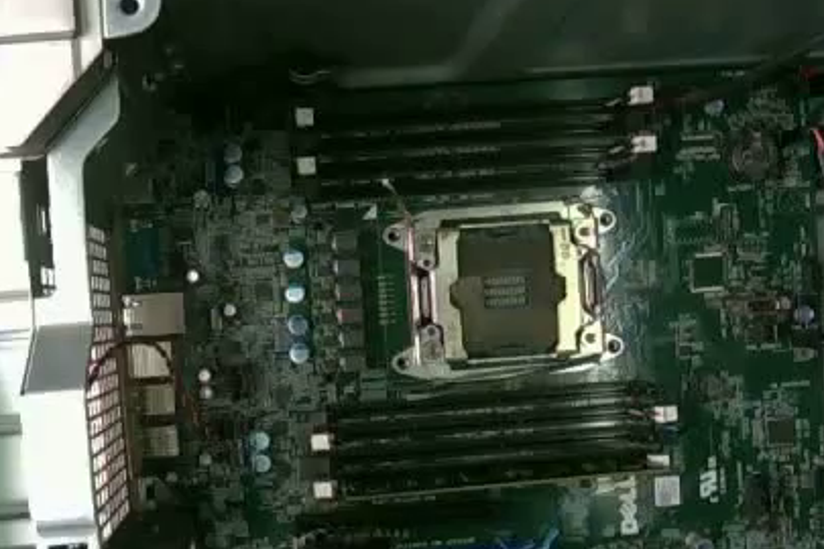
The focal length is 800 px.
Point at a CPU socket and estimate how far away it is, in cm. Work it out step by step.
Pixel: (505, 279)
Edge pixels: (409, 296), (602, 283)
Size in pixels = sqrt((602 - 409)^2 + (296 - 283)^2) = 193 px
Actual size ≈ 8.5 cm
Depth = focal length * actual size / size in pixels = 800 * 8.5 / 193 = 35.2 cm
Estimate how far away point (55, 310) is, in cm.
21.6
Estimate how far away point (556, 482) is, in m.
0.347
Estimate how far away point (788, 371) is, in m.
0.355
